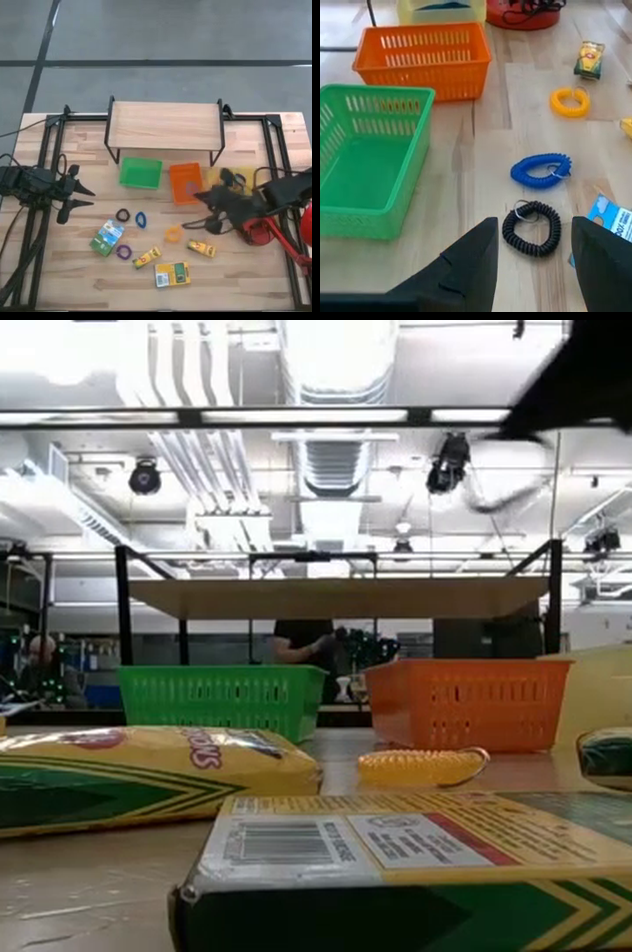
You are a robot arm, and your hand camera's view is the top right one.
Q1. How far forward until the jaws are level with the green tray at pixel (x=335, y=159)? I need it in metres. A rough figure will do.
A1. 0.19 m

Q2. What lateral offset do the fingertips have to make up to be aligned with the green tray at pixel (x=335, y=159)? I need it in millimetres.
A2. left: 184 mm

